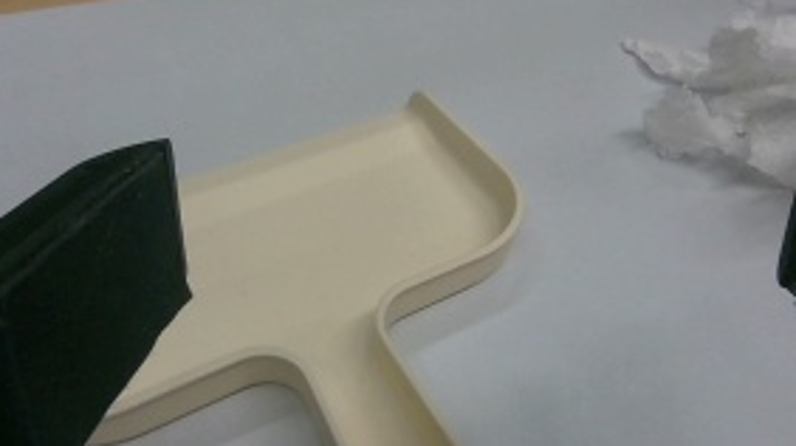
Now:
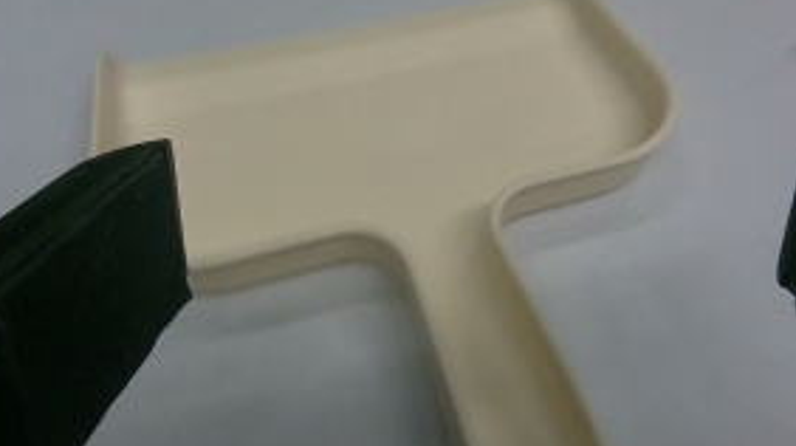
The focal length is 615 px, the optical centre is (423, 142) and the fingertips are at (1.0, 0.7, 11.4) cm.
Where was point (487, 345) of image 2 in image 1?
[390, 443]
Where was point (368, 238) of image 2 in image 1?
[269, 358]
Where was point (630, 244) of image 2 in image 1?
[502, 327]
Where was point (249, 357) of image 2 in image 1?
out of view
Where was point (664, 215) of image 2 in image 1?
[527, 297]
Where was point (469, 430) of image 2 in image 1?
out of view
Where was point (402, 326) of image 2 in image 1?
[308, 440]
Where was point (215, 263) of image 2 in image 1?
[122, 409]
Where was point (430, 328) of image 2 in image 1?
[335, 437]
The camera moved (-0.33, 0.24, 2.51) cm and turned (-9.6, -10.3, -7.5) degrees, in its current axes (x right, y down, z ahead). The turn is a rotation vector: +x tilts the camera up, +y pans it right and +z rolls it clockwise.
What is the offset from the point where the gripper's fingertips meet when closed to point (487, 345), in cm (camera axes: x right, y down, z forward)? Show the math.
Same point in image 1: (390, 443)
Lens distortion: small, but the shift is too small to rely on once the turn is undone
Depth ~ 15.3 cm
Right of the camera = (x - centre x) * depth / focal length = (487 - 423) * 15.3 / 615 = 1.6 cm
Down from the camera = (y - centre y) * depth / focal length = (345 - 142) * 15.3 / 615 = 5.1 cm
Offset = (right, down, depth) - fingertips = (1.6, 5.1, 15.3) - (1.0, 0.7, 11.4) = (0.6, 4.4, 3.9) cm
Between the fingers? no
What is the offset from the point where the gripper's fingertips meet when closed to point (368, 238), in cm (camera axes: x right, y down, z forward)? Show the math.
Same point in image 1: (269, 358)
Lens distortion: small
With the camera's turn undone = (269, 358) rotated by (9.6, 10.3, 7.5) degrees = (368, 230)
Disparity in y = 230 - 238 = -8 px, too small to triangulate
Depth ~ 16.1 cm
Right of the camera = (x - centre x) * depth / focal length = (368 - 423) * 16.1 / 615 = -1.4 cm
Down from the camera = (y - centre y) * depth / focal length = (238 - 142) * 16.1 / 615 = 2.5 cm
Offset = (right, down, depth) - fingertips = (-1.4, 2.5, 16.1) - (1.0, 0.7, 11.4) = (-2.4, 1.8, 4.7) cm
Between the fingers? no
